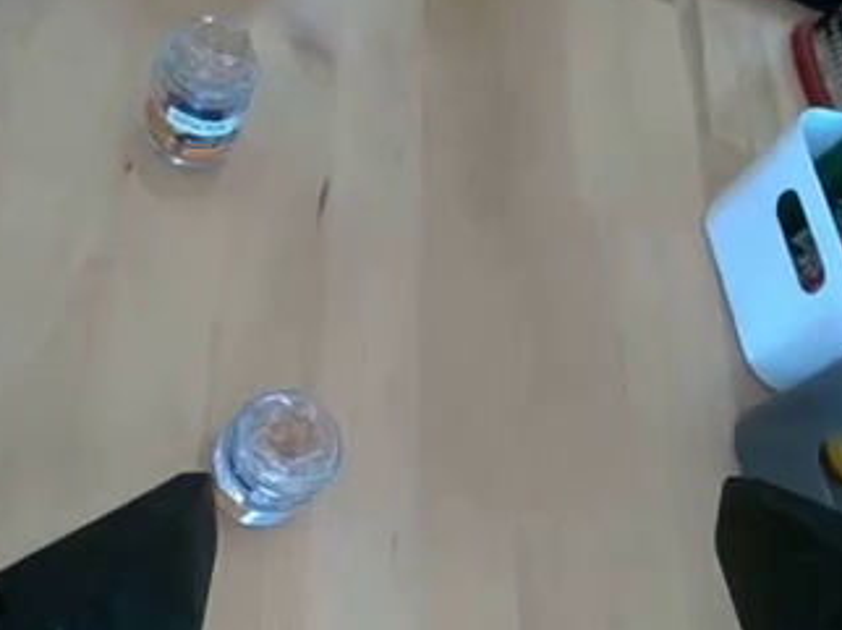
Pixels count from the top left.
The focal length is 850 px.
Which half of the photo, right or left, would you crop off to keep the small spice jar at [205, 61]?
right
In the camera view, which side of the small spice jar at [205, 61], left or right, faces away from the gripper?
left
